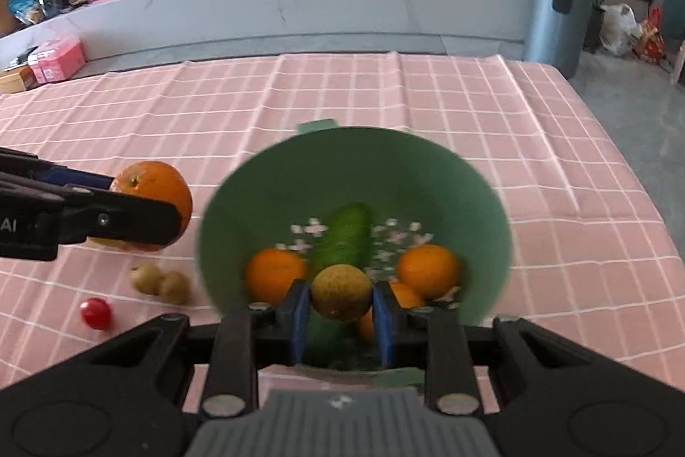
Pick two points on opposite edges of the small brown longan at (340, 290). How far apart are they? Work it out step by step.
Real size ≈ 2.1 cm
Edges: (336, 320), (344, 264)
Size in pixels = √((344 - 336)² + (320 - 264)²) = 57 px
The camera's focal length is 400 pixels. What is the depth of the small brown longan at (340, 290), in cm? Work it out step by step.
Depth = focal length × real size / size in pixels = 400 × 2.1 / 57 = 14.7 cm
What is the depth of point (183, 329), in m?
0.086
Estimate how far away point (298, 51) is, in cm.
157.1
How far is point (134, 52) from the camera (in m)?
1.764
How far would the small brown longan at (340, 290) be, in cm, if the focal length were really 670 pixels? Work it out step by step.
Depth = focal length × real size / size in pixels = 670 × 2.1 / 57 = 24.7 cm
